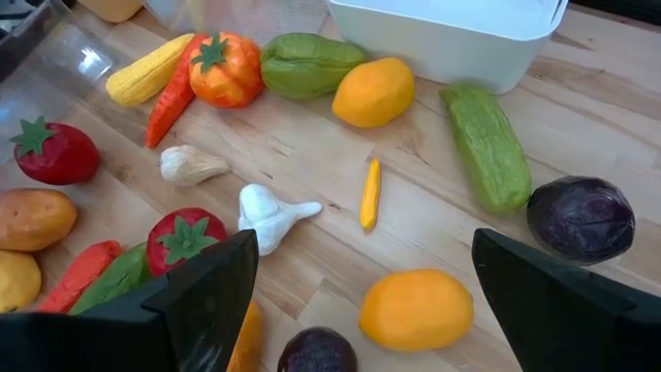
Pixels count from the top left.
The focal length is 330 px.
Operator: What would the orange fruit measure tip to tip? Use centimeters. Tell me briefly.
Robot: The longest measurement of the orange fruit is around 7.8cm.
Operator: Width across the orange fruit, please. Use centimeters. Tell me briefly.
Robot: The orange fruit measures 5.3cm across.
